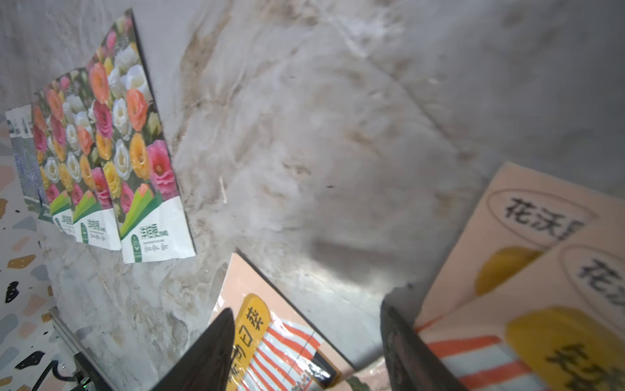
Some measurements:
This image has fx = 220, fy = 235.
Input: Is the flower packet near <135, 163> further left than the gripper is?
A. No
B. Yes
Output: B
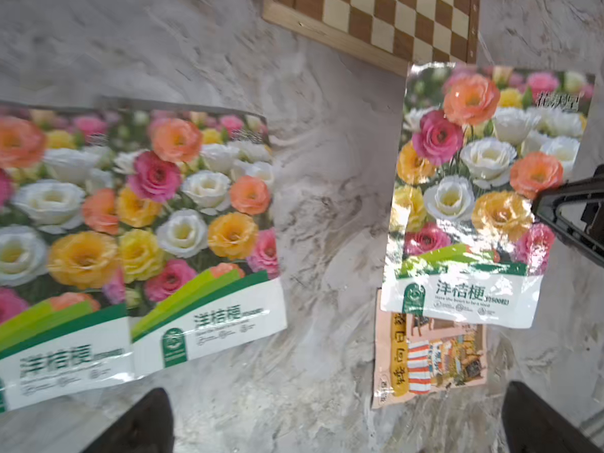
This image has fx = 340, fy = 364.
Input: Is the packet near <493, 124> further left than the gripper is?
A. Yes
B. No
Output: B
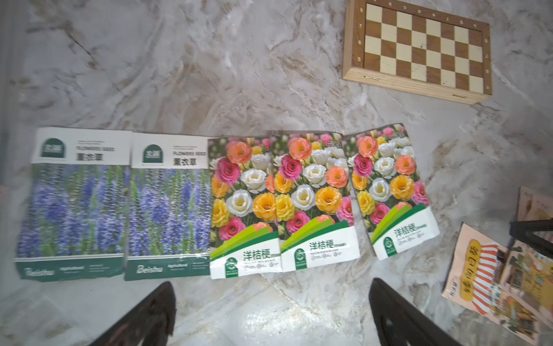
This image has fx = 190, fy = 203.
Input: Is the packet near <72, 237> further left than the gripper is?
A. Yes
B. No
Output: A
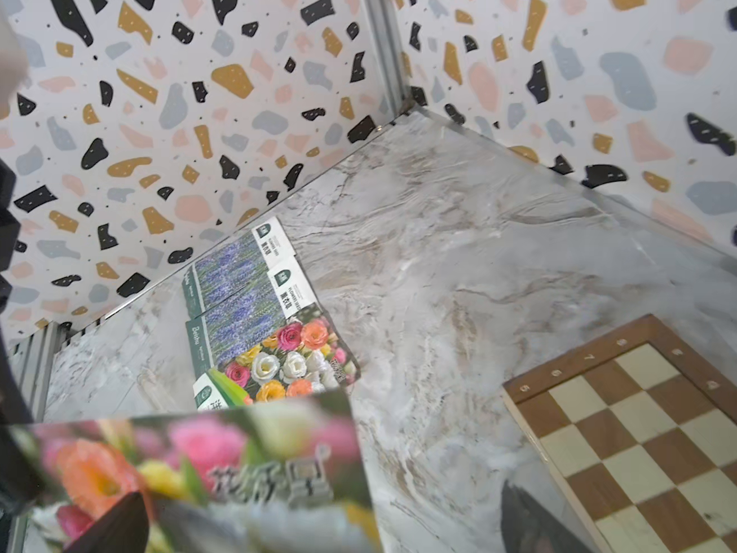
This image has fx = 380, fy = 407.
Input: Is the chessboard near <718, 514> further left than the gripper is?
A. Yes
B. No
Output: B
